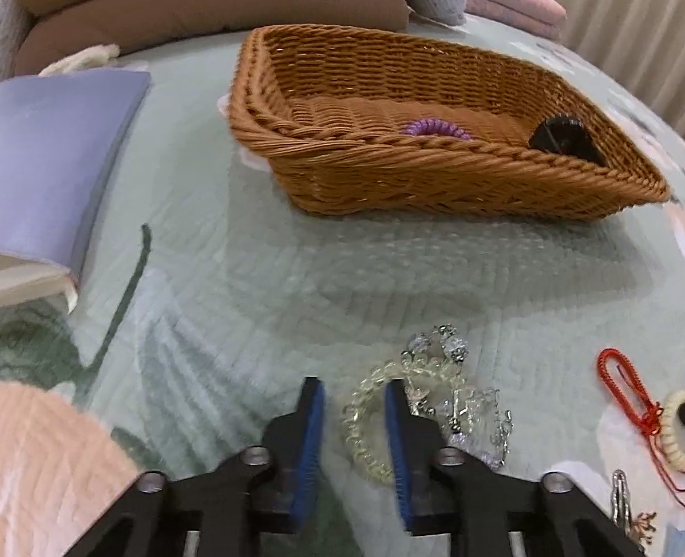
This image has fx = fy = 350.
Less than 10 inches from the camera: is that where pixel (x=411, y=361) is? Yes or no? Yes
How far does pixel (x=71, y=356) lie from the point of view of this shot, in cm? I'd say 11.9 centimetres.
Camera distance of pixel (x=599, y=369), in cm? 14.4 centimetres, roughly.
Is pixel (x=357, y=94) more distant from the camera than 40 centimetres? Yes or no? No
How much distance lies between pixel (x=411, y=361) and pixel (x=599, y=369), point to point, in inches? Estimated: 4.2 inches.
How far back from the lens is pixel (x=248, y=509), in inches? Approximately 2.4 inches.
